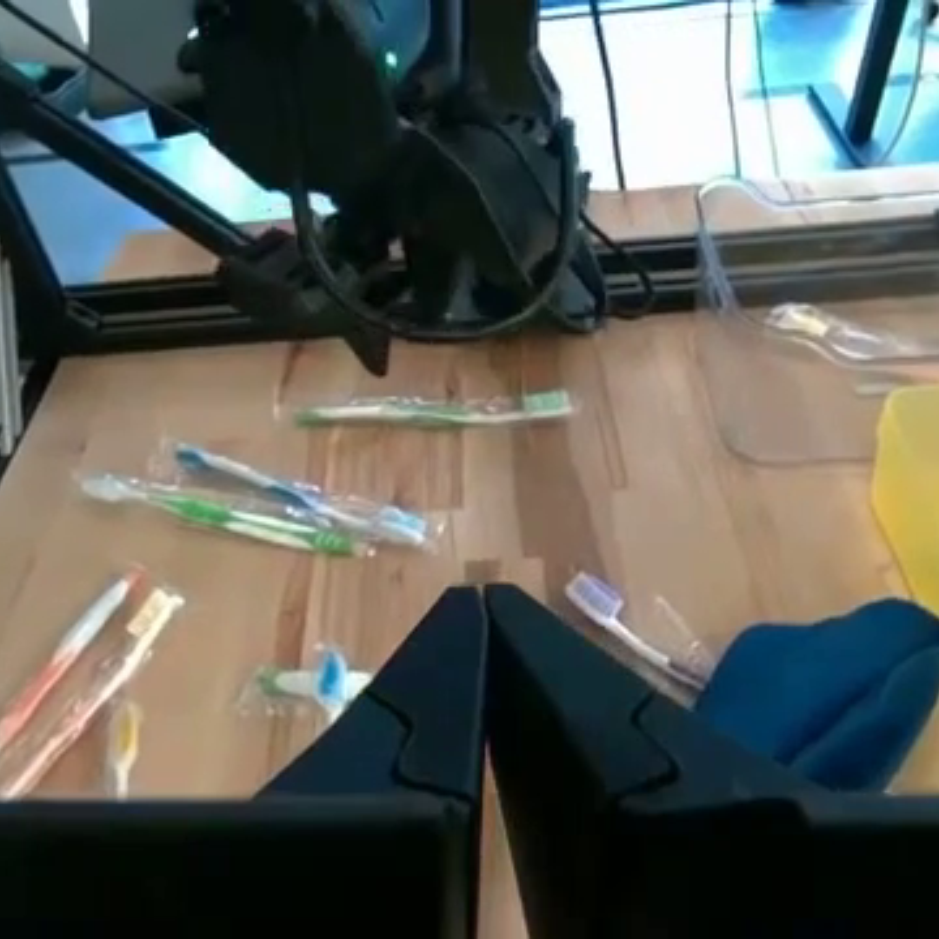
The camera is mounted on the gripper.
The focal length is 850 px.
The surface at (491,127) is twenty-four centimetres above the table.
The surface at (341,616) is zero centimetres above the table.
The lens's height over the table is thirty-nine centimetres.
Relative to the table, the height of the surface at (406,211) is twenty-one centimetres.
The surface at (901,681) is five centimetres above the table.
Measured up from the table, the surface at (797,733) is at four centimetres.
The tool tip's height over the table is twenty-nine centimetres.
